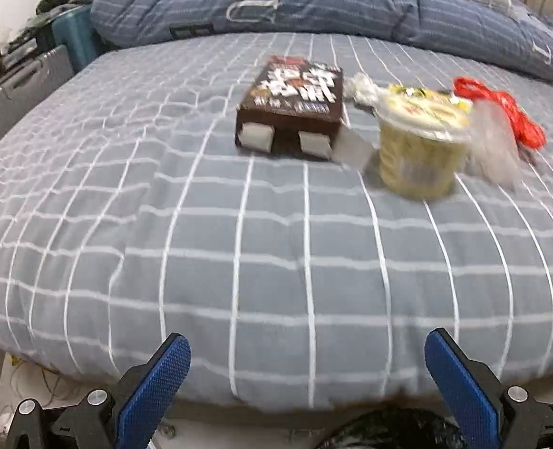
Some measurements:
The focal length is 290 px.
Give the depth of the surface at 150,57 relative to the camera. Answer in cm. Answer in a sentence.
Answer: In camera coordinates, the surface at 150,57 has a depth of 66.2 cm.
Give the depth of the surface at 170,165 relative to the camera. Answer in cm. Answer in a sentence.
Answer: In camera coordinates, the surface at 170,165 has a depth of 24.9 cm.
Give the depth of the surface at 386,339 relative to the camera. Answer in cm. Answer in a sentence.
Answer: In camera coordinates, the surface at 386,339 has a depth of 15.7 cm.
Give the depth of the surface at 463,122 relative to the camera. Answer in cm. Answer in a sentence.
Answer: In camera coordinates, the surface at 463,122 has a depth of 18.7 cm.
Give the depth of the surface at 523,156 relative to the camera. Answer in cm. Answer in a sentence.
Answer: In camera coordinates, the surface at 523,156 has a depth of 27.8 cm.
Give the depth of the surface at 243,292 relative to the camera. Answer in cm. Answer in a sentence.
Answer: In camera coordinates, the surface at 243,292 has a depth of 17.3 cm.
